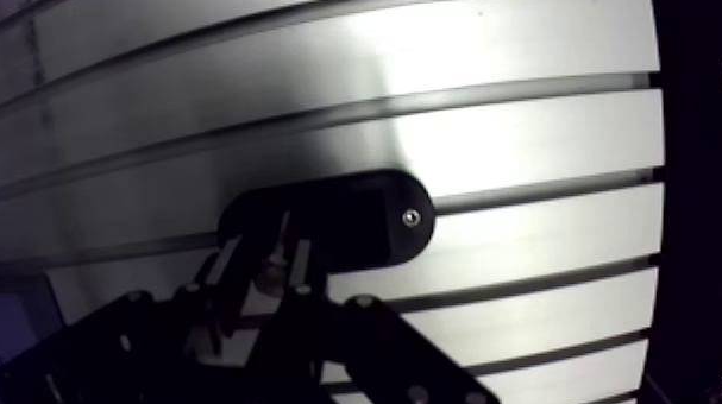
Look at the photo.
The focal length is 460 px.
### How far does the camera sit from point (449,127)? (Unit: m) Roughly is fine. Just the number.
0.20

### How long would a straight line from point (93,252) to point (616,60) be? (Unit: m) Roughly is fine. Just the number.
0.30

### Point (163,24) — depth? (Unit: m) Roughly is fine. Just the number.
0.19

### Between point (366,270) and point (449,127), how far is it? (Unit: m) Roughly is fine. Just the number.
0.08

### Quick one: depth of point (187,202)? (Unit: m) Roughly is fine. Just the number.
0.22

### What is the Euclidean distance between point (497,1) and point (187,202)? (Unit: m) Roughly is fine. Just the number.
0.18

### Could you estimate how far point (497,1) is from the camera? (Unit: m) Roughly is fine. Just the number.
0.19

